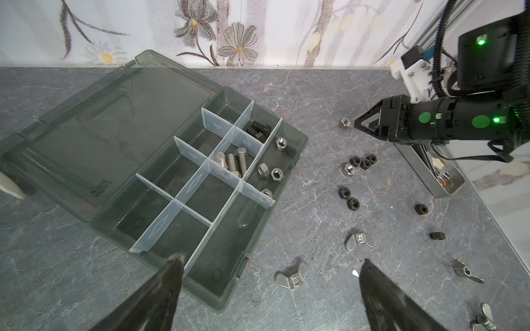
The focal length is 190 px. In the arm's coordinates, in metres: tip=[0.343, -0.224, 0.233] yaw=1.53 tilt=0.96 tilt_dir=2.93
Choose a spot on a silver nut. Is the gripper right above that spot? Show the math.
Silver nut: pixel (280, 141)
Where the gripper would land: (237, 267)
Gap right in the picture ≈ 0.078 m
Gap up in the picture ≈ 0.221 m
Picture right, in the arm's axes = (cos(yaw), sin(yaw)) = (cos(1.53), sin(1.53)) = (0.041, 0.999)
Picture up, in the arm's axes = (-sin(yaw), cos(yaw)) = (-0.999, 0.041)
Move = gap right · picture right + gap up · picture up = 0.078 · (0.041, 0.999) + 0.221 · (-0.999, 0.041) = (-0.218, 0.087) m
New position = tip + move = (0.343, -0.224) + (-0.218, 0.087) = (0.125, -0.137) m
Distance to move = √((-0.218)² + 0.087²) = 0.235 m
Lined up (within 0.02 m)? 0.235 ≥ 0.02, so no
